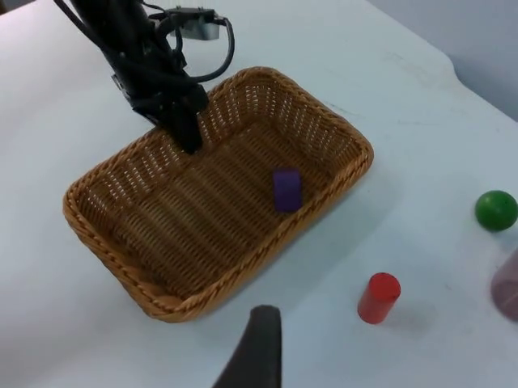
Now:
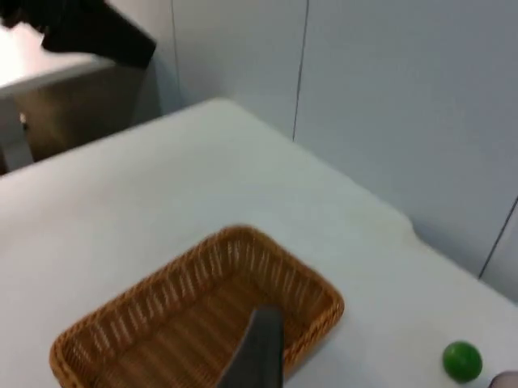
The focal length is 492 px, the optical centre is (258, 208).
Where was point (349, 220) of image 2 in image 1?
[382, 60]
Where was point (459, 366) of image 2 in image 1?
[493, 215]
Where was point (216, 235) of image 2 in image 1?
[233, 80]
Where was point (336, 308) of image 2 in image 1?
[364, 158]
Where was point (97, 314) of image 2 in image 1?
[109, 164]
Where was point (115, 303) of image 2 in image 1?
[127, 153]
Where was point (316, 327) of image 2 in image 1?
[342, 179]
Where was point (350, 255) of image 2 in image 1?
[382, 99]
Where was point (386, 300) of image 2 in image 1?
[418, 148]
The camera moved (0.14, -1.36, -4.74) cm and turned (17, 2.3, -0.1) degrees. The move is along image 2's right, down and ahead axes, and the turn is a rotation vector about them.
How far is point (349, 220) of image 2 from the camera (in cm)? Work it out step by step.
Same point in image 1: (382, 60)
Lens distortion: small
Corrected for the turn = (382, 60) rotated by (-17, -2.3, 0.1) degrees = (356, 211)
Disparity in y = 211 − 220 = -9 px, too small to triangulate
Depth ≈ 79.0 cm
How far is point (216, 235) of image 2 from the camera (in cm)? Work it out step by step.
Same point in image 1: (233, 80)
Lens distortion: small
Corrected for the turn = (233, 80) rotated by (-17, -2.3, 0.1) degrees = (214, 229)
Disparity in y = 229 − 235 = -6 px, too small to triangulate
Depth ≈ 65.6 cm
